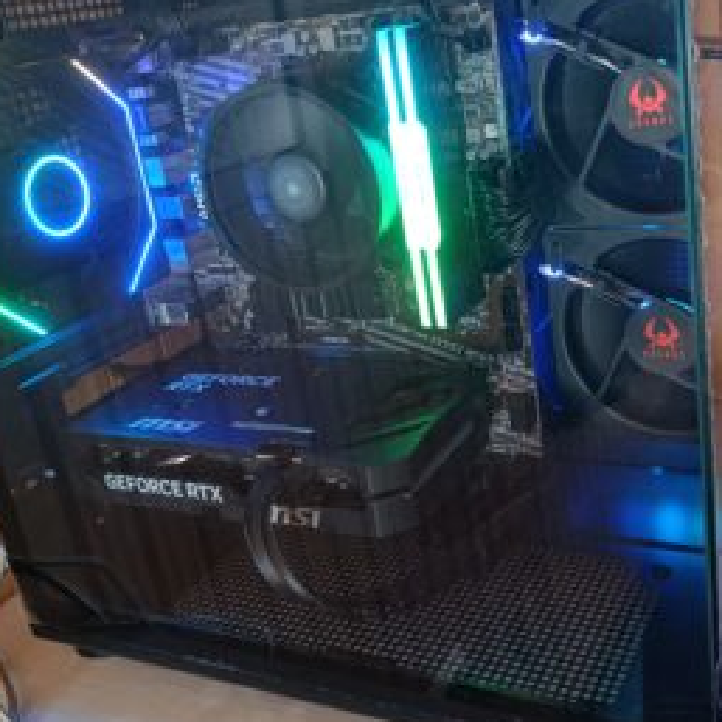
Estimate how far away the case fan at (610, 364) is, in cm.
51.3
